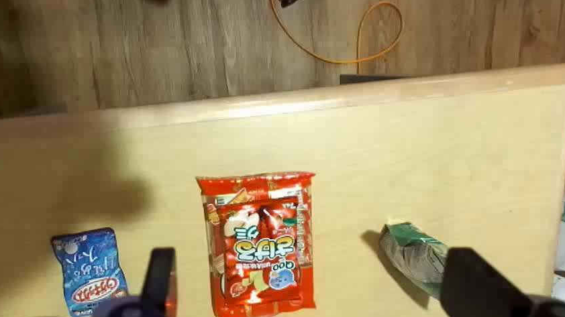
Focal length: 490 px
**Question:** If this photo were rotated 90 degrees counterclockwise, would the blue packet at (90, 274) end up above or below the red packet at (262, 252)?
a. below
b. above
**Answer:** a

**Question:** In a smallest-to-largest lineup, would putting the red packet at (262, 252) before the blue packet at (90, 274) be a mistake?
a. no
b. yes
**Answer:** b

**Question:** Compared with the blue packet at (90, 274), is the red packet at (262, 252) the object that calls for a narrower grip from the robot hand?
a. no
b. yes
**Answer:** a

**Question:** Hit the blue packet at (90, 274) sideways toward the nearest side edge of the frame. Which way is that, left or right?
a. right
b. left
**Answer:** b

